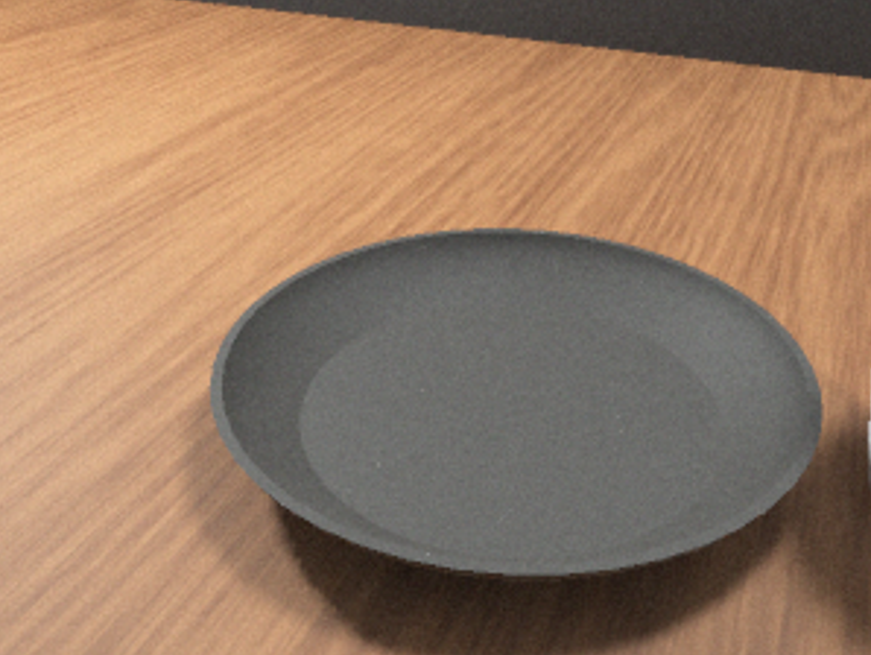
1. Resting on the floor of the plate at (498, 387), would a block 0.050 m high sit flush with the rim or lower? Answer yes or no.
No.
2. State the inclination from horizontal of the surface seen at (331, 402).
Around 0°.
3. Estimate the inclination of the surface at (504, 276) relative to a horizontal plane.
Around 38°.
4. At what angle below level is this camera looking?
Around 31°.
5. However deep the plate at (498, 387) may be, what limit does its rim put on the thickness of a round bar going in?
Around 0.217 m.
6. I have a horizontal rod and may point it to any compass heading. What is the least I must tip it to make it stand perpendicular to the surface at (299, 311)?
Around 45°.
